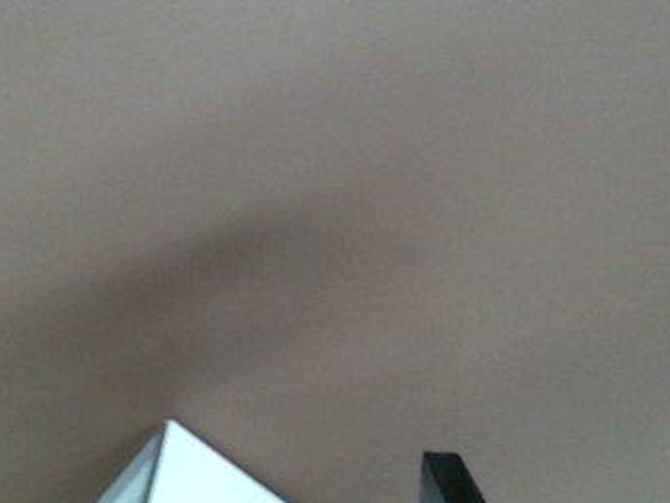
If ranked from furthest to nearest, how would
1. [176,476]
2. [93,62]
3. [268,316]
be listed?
[268,316]
[176,476]
[93,62]

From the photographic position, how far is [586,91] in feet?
1.49

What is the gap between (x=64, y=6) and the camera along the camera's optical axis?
1.354ft

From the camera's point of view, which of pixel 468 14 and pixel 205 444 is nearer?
pixel 468 14

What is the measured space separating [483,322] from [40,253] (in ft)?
0.92

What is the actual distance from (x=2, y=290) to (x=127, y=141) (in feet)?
0.42

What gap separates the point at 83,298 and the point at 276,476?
0.18 metres

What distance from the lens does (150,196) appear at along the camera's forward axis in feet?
1.49

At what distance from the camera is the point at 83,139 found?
17.23 inches

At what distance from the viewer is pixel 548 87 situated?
45.2cm

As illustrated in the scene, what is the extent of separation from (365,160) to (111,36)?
0.543 ft

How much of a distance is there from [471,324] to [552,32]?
0.18 m

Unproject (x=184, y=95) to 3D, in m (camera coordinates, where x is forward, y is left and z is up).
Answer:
(0.435, 0.088, 0.091)

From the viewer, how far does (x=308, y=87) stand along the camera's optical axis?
1.442 ft

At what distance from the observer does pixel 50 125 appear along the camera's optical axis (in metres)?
0.43

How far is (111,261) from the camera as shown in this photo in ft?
1.52

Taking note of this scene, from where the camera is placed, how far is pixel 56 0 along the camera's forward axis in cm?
41.1

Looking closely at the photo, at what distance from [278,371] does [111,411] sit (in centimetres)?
11.4

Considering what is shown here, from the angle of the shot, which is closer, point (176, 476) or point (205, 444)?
point (176, 476)

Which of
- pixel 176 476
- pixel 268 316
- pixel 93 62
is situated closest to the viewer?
pixel 93 62

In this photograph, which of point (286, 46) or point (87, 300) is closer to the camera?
point (286, 46)

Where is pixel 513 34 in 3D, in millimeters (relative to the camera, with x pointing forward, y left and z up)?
(440, -101, 124)

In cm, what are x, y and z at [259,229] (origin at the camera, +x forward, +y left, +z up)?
(46.5, 4.7, 1.4)
